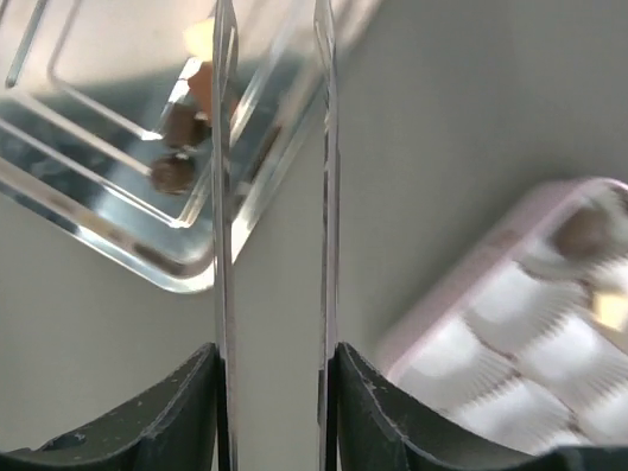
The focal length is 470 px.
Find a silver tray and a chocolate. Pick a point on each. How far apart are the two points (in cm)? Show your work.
Silver tray: pixel (42, 97), depth ≈ 31.9 cm
Chocolate: pixel (173, 171), depth ≈ 30.9 cm
Offset across the image ≈ 10.9 cm
Depth offset = 31.9 - 30.9 = 1.0 cm
Distance = sqrt(offset across the image^2 + depth offset^2) = sqrt(10.9^2 + 1.0^2) = 10.9 cm
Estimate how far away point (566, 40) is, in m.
0.292
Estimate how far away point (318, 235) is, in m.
0.327
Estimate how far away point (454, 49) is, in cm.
29.7
